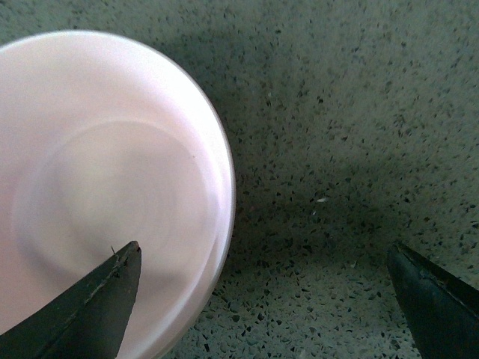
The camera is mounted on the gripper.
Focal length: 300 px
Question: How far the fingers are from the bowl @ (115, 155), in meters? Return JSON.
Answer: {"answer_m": 0.080}

